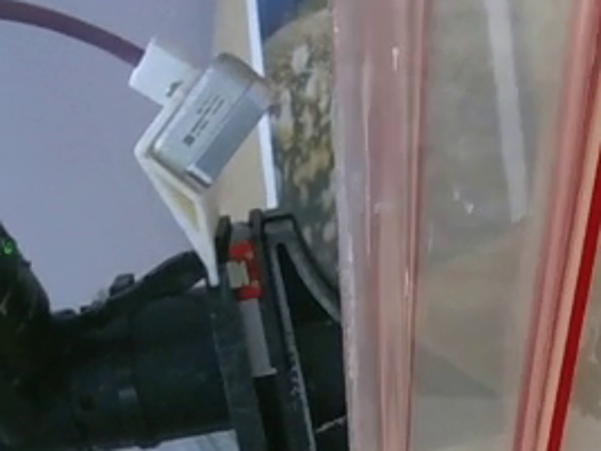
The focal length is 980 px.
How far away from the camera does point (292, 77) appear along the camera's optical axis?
2.090 feet

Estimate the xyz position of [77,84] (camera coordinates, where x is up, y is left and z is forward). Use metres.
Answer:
(0.107, 0.172, 0.802)

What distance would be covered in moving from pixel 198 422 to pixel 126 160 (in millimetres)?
499

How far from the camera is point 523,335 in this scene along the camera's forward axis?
394mm

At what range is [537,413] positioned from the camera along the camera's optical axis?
39.2 cm

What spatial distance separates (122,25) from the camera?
0.804 metres

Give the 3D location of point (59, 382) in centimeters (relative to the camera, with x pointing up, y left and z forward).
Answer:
(-5.6, 8.4, 35.0)

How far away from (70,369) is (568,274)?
18.9 centimetres

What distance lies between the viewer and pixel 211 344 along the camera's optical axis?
0.352 m

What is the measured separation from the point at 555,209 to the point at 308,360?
11.9 centimetres

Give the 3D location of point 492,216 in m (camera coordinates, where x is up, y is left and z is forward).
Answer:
(0.004, -0.082, 0.415)

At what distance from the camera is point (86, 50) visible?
31.41 inches

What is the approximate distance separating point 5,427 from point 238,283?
0.096m

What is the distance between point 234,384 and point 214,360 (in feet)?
0.046

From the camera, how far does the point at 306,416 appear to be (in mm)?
353

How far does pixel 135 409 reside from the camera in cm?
35.1

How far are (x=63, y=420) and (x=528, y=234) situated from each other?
196 millimetres

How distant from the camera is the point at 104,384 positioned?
1.149 feet
